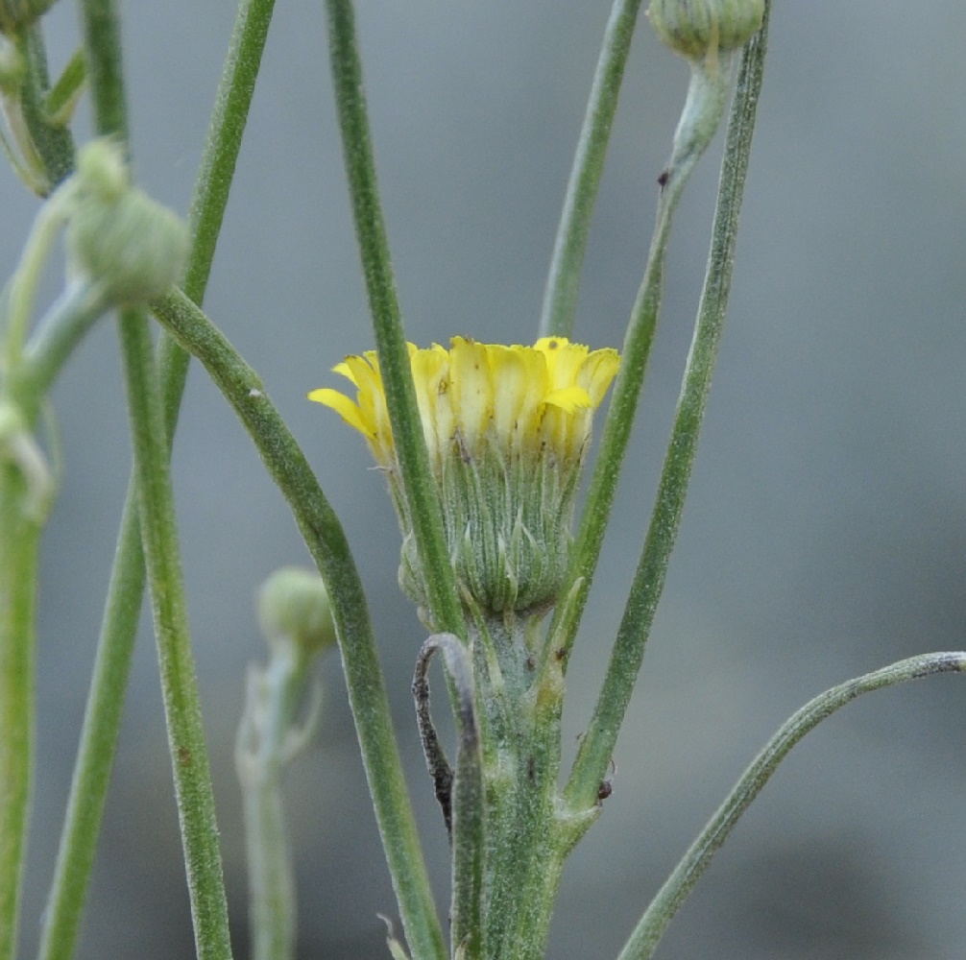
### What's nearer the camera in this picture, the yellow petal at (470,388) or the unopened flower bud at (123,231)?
Of the unopened flower bud at (123,231) and the yellow petal at (470,388), the one nearer the lens is the unopened flower bud.

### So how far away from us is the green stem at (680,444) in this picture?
In this image, the depth of the green stem at (680,444) is roughly 4.6 inches.

